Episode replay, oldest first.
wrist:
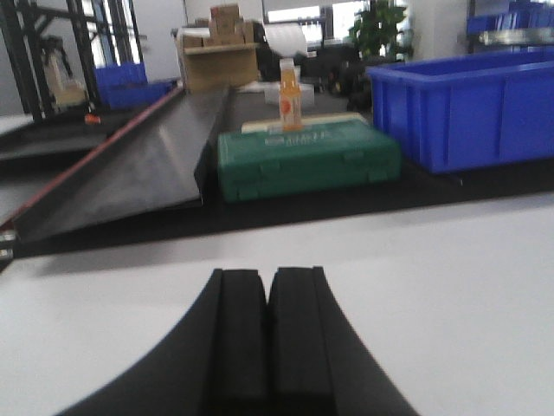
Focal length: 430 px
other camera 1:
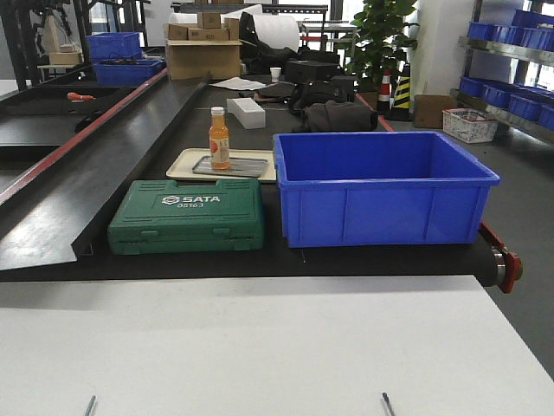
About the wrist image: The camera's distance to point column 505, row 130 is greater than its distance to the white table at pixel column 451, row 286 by 255mm.
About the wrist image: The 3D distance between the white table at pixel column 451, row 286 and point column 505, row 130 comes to 402mm.
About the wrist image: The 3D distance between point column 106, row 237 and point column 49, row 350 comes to 287mm.
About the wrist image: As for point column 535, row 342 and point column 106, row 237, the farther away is point column 106, row 237.
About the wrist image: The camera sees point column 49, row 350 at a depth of 508mm.
